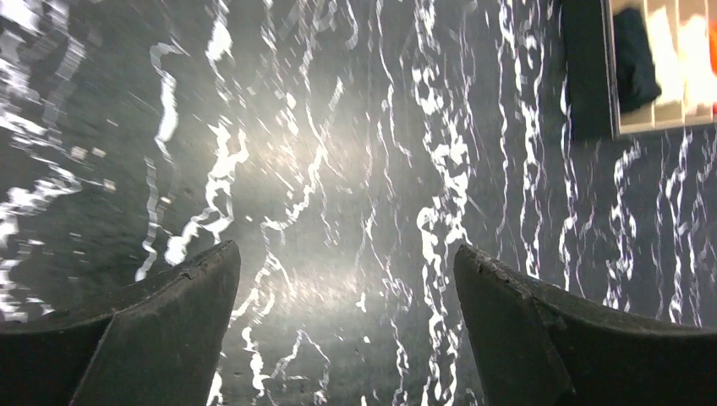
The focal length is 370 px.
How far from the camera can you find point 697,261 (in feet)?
1.718

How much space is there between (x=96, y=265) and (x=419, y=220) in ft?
0.862

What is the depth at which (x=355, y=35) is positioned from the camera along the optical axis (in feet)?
1.049

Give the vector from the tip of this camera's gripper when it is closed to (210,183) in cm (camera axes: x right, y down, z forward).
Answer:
(-10.5, -3.6, 13.0)

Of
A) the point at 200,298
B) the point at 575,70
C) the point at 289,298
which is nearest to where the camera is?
the point at 200,298

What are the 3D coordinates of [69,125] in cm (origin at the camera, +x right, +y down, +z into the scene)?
(-19.1, -5.5, 24.5)

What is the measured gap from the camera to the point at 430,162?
13.84 inches

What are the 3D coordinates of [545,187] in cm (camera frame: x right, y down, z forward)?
(21.8, -2.2, 40.9)

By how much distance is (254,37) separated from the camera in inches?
11.34

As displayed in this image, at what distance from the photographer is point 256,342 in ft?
0.967

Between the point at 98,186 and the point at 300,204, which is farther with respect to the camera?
the point at 300,204

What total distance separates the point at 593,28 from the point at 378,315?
36.9cm

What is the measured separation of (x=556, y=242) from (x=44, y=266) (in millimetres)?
475

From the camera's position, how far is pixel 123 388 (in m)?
0.074

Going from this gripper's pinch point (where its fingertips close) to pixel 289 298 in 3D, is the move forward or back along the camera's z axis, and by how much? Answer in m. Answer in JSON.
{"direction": "forward", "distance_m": 0.154}

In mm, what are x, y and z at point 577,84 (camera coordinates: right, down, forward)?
(250, -136, 402)

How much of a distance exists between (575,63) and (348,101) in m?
0.271

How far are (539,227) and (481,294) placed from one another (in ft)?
1.094

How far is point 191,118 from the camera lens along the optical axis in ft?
0.895

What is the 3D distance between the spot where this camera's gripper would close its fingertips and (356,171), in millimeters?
181

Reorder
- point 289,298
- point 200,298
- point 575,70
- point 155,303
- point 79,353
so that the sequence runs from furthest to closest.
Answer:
point 575,70 > point 289,298 > point 200,298 > point 155,303 > point 79,353

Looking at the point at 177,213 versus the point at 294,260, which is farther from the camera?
the point at 294,260

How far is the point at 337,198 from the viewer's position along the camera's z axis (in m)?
0.318

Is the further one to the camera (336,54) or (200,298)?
(336,54)

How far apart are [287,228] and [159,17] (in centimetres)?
18.3

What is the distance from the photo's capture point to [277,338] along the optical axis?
301mm

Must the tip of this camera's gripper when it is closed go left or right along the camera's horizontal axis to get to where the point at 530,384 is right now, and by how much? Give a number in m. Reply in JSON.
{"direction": "right", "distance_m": 0.045}
